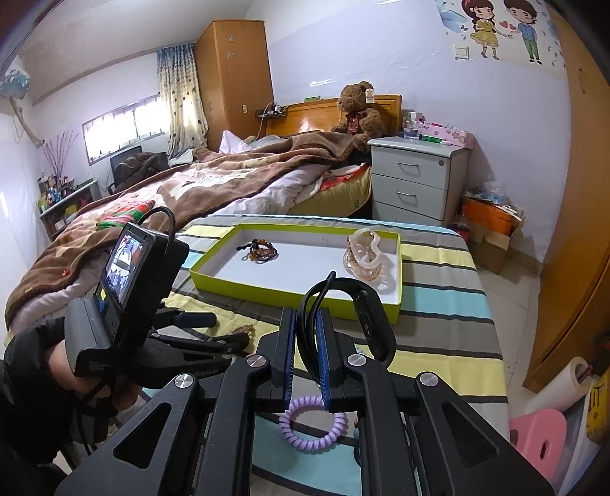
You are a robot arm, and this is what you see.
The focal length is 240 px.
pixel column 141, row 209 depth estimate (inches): 32
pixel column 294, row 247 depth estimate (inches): 15
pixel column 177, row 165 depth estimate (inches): 86
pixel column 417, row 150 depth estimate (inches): 32
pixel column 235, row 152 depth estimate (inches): 69
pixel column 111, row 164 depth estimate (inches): 72
